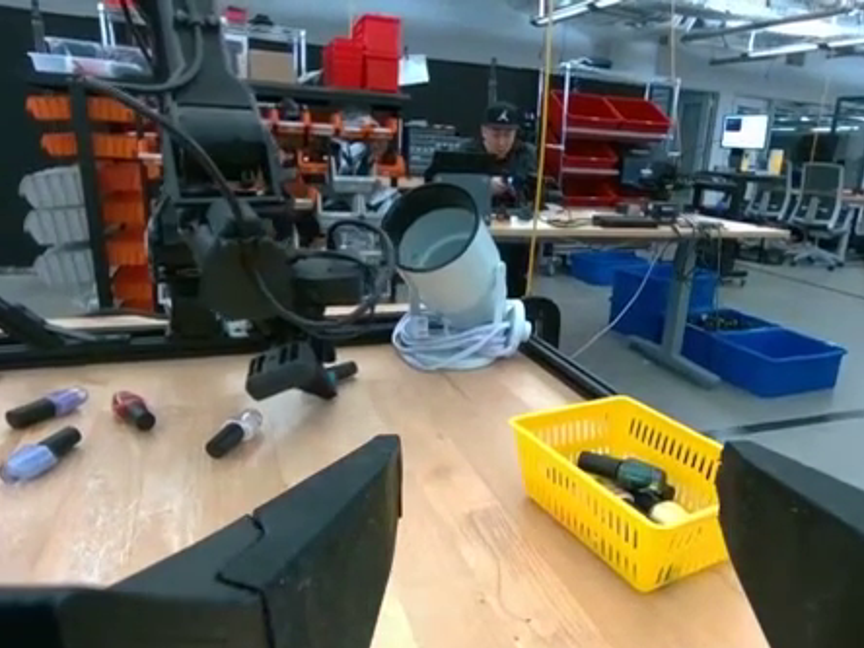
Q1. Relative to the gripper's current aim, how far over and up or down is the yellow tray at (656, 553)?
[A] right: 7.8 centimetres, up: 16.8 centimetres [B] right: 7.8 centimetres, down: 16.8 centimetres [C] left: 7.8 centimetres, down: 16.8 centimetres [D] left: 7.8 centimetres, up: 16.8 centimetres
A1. B

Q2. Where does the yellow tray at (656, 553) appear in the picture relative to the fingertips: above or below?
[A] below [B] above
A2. A

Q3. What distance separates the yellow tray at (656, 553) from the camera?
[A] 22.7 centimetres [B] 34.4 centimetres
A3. B

